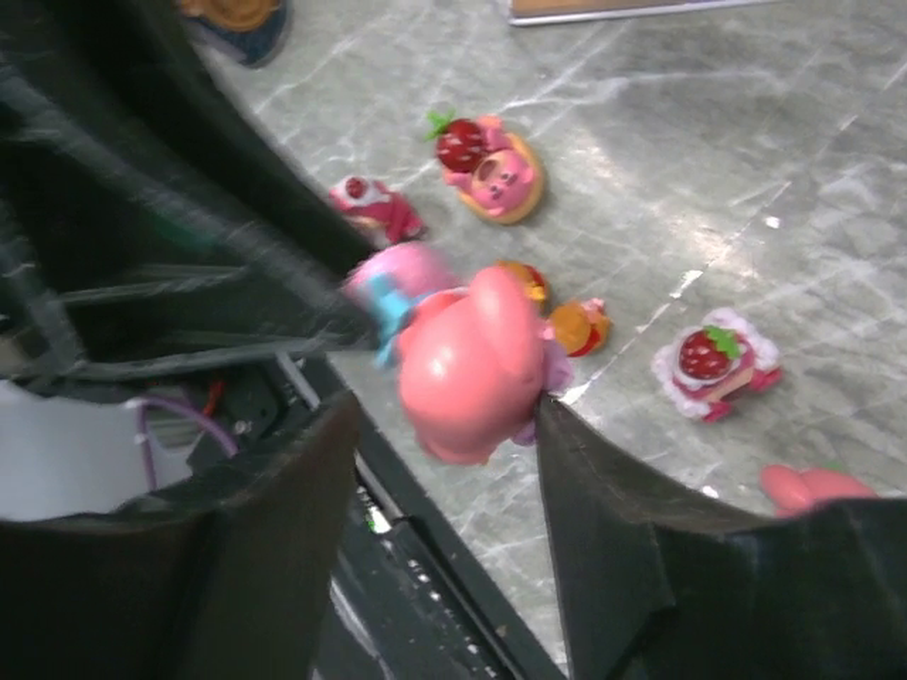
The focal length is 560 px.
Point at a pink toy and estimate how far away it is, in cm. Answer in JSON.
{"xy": [795, 492], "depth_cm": 22.8}
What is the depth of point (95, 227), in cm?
13.9
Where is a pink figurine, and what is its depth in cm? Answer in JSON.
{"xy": [719, 357], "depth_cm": 22.7}
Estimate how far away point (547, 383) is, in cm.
14.1
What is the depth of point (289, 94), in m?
0.45
